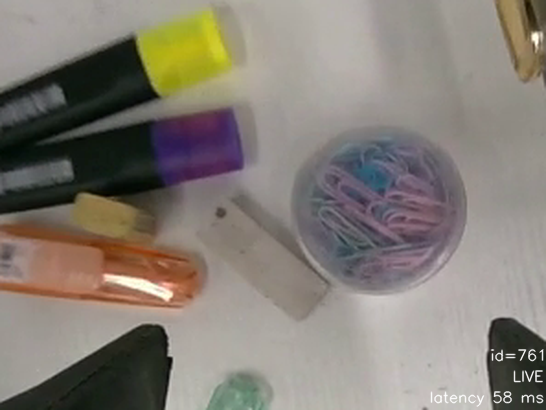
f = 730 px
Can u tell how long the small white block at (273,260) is about 5.4 cm
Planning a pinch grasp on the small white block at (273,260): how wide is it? about 1.9 cm
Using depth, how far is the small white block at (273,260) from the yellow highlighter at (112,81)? about 9.5 cm
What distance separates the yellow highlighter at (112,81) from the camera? about 28.6 cm
